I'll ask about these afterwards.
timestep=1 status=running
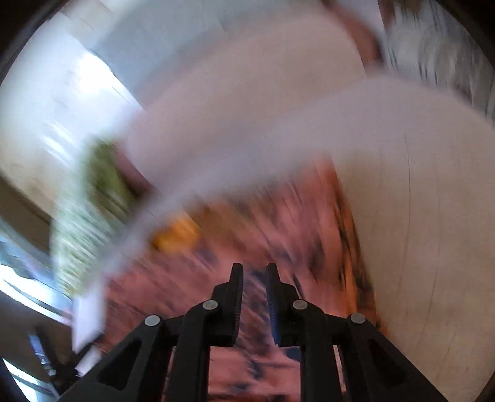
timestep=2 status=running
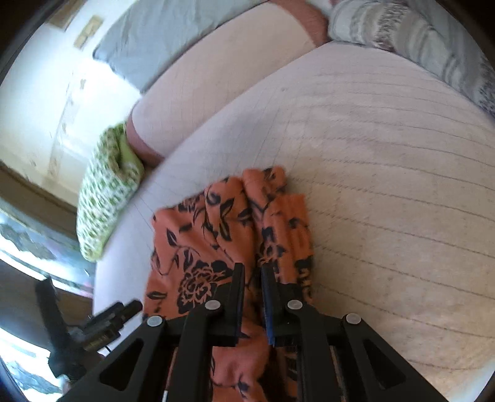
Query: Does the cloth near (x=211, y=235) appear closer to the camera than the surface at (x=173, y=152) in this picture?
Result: yes
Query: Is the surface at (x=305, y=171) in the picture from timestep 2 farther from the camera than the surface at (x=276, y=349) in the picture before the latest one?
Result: yes
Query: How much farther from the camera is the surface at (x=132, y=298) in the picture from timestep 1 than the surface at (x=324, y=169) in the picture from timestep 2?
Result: 0.036 meters
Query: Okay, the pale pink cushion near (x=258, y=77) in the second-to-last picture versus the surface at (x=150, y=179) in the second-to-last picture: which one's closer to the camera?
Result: the pale pink cushion near (x=258, y=77) in the second-to-last picture
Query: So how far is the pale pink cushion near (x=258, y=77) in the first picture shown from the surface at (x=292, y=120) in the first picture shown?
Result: 0.136 meters
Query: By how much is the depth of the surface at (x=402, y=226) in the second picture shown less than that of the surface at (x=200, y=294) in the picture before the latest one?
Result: 0.053 meters
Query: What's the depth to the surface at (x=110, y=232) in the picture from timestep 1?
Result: 0.402 meters
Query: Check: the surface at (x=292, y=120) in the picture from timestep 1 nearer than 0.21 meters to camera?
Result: no
